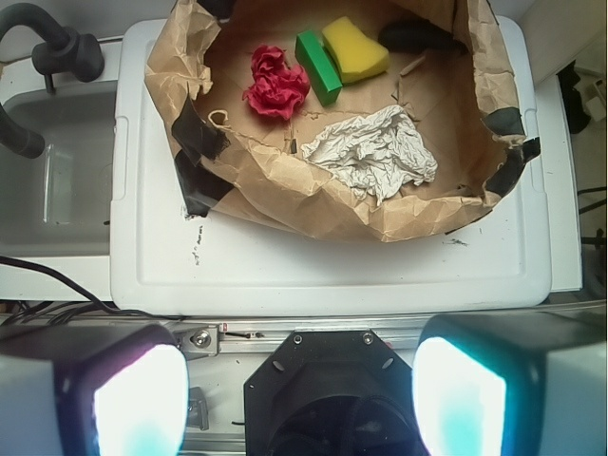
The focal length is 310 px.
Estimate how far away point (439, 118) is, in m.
0.286
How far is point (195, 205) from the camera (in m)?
0.283
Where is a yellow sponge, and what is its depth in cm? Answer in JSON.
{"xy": [359, 57], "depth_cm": 27.1}
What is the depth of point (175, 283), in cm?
28.3
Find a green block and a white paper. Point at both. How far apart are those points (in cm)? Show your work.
Green block: at (326, 83), depth ≈ 26.8 cm
White paper: at (376, 154), depth ≈ 26.8 cm
Gap across the image ≈ 7.6 cm
Depth gap = 26.8 - 26.8 = 0.0 cm
Total distance = √(gap across the image² + depth gap²) = √(7.6² + 0.0²) = 7.6 cm
